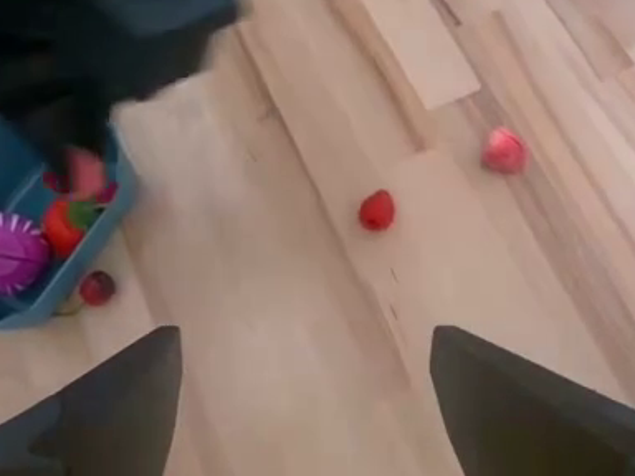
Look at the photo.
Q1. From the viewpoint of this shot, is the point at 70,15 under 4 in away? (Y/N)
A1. N

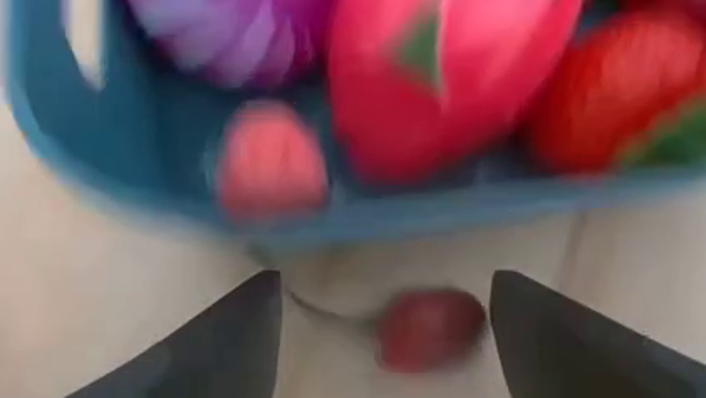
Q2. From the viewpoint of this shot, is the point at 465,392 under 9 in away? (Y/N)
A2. Y

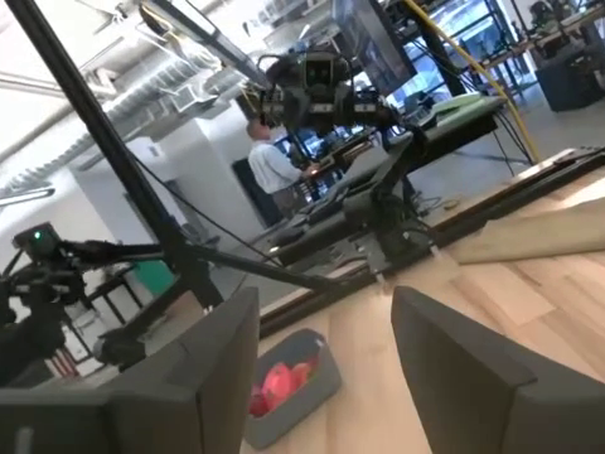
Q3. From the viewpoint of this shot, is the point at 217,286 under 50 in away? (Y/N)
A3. Y

